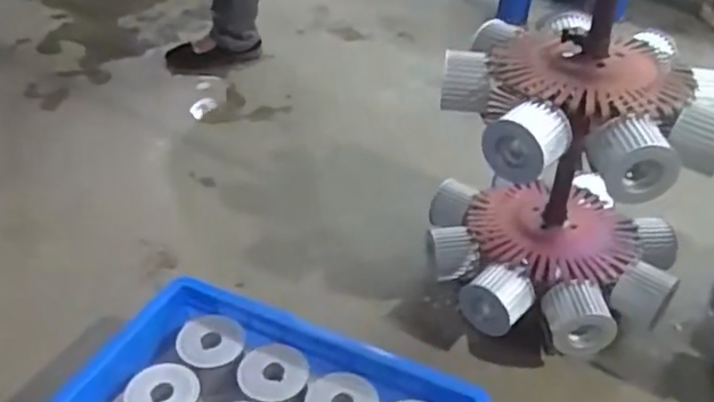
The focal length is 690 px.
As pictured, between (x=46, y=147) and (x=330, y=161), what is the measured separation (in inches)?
21.42

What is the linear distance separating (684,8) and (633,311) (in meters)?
1.48

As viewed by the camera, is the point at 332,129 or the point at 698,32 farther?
the point at 698,32

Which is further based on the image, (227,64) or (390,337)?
(227,64)

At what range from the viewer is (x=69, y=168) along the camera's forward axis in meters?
1.29

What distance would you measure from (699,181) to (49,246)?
131.0 cm

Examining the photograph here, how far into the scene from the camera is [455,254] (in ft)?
3.07

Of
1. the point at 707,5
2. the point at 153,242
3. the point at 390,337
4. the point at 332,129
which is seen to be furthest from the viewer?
the point at 707,5

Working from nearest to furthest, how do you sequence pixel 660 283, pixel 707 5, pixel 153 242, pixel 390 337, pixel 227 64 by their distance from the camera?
pixel 660 283 → pixel 390 337 → pixel 153 242 → pixel 227 64 → pixel 707 5

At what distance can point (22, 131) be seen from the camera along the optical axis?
1354mm

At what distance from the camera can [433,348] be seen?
38.12 inches

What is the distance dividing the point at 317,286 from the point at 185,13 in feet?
3.57

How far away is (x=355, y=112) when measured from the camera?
4.725 feet

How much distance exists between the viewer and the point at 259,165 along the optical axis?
4.305 feet

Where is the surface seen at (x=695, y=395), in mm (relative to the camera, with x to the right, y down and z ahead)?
(445, 256, 910)

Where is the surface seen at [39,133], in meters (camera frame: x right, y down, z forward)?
(-0.620, -0.132, 1.349)

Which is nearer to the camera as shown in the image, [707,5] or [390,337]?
[390,337]

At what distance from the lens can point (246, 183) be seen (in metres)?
1.29

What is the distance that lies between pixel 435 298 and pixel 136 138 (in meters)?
0.69

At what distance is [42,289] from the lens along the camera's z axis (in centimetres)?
109.3

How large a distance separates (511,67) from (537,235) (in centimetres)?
23.3

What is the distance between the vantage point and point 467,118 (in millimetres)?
1304

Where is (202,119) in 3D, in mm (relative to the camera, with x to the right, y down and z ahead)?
(-319, -168, 1427)
